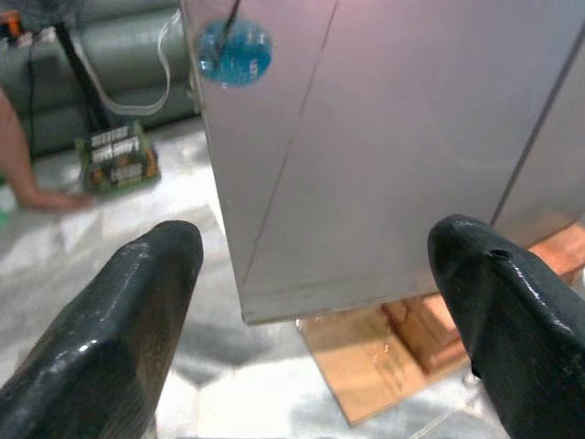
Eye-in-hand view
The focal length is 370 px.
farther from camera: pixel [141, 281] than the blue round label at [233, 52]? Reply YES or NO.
NO
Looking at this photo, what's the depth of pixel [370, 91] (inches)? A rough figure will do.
15 in
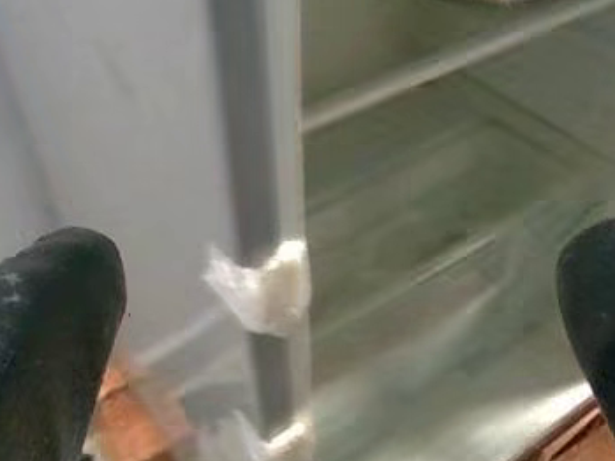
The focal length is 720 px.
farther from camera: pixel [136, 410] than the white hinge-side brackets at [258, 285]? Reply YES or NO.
YES
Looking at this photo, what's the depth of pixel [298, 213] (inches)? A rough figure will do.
11 in
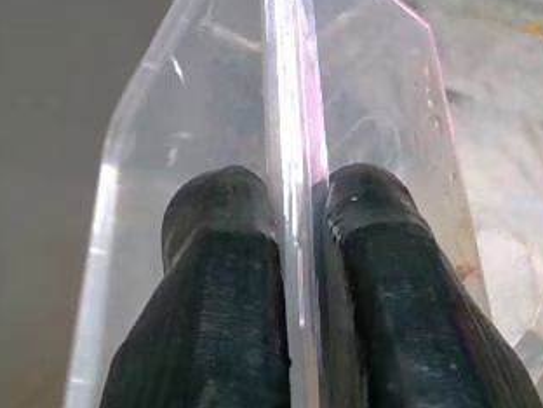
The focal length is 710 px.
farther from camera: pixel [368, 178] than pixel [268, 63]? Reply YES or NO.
NO
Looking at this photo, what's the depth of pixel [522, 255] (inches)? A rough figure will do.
42 in
